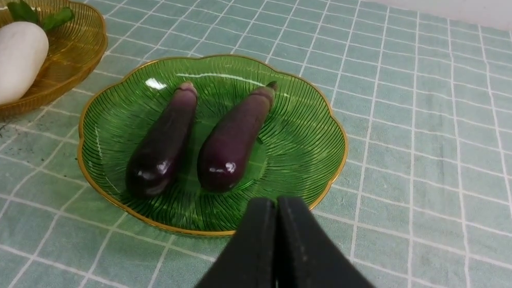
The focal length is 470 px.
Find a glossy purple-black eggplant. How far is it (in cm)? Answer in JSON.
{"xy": [153, 165], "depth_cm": 40.6}
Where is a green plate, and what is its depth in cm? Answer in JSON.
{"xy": [300, 149], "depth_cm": 48.8}
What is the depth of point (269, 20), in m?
0.712
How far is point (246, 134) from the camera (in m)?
0.447
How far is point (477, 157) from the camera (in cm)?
51.2
